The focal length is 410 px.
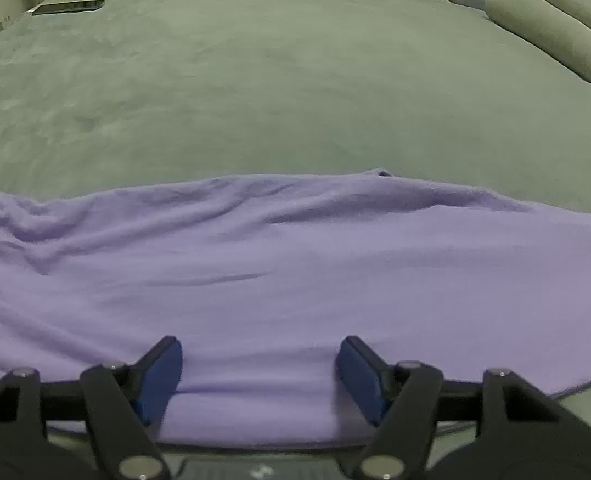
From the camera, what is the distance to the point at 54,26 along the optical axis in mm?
575

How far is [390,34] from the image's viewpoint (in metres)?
0.649

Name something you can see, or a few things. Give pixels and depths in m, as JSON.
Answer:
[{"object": "grey bed", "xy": [252, 82], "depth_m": 0.389}, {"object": "phone", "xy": [68, 6], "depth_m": 0.701}]

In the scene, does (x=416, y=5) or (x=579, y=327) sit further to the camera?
(x=416, y=5)

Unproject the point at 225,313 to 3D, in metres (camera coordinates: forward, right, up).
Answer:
(0.172, -0.030, -0.032)

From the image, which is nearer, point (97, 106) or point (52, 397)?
point (52, 397)

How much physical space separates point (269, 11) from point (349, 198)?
0.627 m

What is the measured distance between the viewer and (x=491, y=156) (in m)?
0.337

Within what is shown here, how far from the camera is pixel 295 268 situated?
0.197 meters

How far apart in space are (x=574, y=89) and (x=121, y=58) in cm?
84.9

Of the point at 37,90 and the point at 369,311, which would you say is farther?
the point at 37,90

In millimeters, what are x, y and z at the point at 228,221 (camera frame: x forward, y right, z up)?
(215, -35, 10)

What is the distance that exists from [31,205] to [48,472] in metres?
0.180

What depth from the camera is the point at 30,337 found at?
14.1 cm

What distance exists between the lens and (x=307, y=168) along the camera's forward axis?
276 mm

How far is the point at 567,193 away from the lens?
0.312 metres

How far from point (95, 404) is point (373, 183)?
0.654 ft

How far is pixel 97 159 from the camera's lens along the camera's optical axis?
10.17 inches
